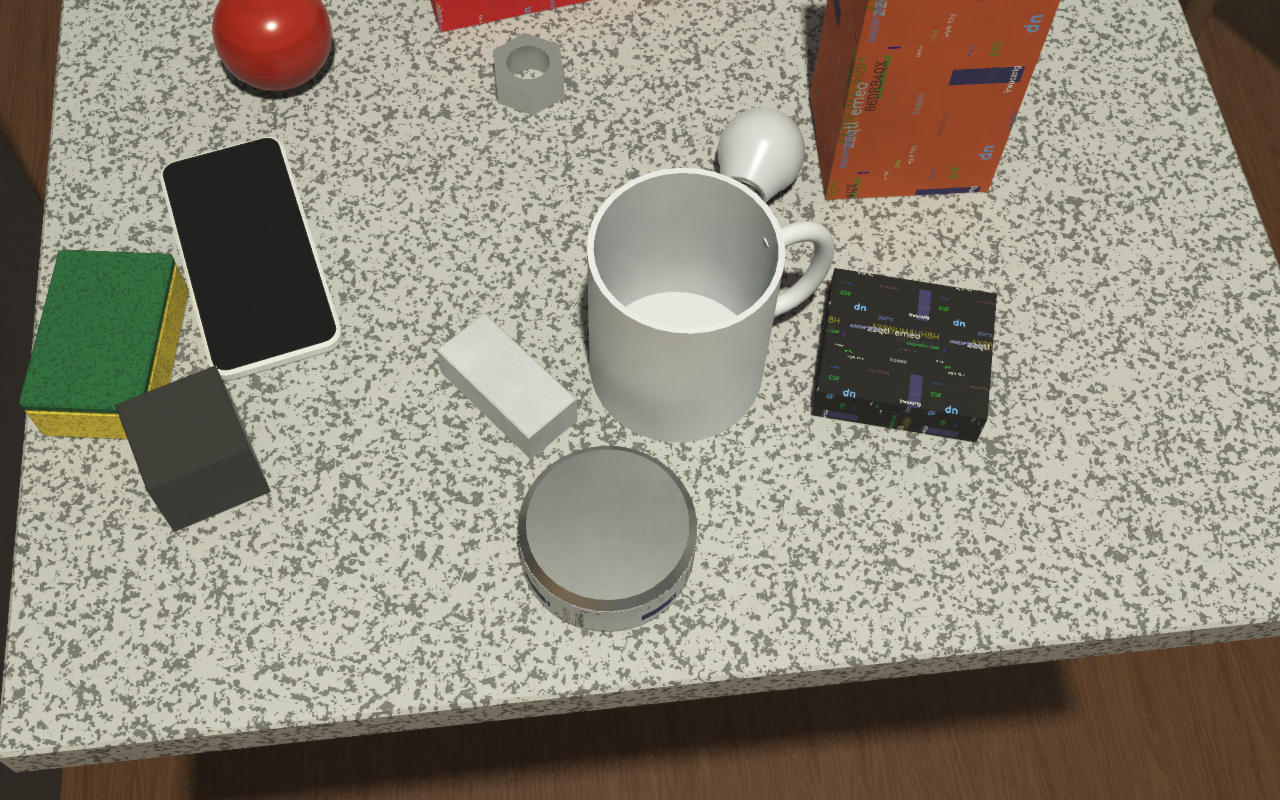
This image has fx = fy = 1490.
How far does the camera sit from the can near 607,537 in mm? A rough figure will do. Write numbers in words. Six hundred ninety-six millimetres.
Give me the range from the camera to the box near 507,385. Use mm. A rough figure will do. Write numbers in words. Seven hundred forty-four millimetres.
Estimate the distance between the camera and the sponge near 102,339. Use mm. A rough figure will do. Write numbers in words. Seven hundred forty-one millimetres.
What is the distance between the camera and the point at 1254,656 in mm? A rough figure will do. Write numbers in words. One thousand six hundred twenty-two millimetres.
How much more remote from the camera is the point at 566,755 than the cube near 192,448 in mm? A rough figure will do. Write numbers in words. Eight hundred sixty millimetres.
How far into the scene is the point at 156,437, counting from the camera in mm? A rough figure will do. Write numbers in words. Six hundred ninety-nine millimetres.
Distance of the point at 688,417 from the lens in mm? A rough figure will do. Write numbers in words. Seven hundred thirty-five millimetres.
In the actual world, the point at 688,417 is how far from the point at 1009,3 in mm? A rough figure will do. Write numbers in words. Two hundred forty-nine millimetres.
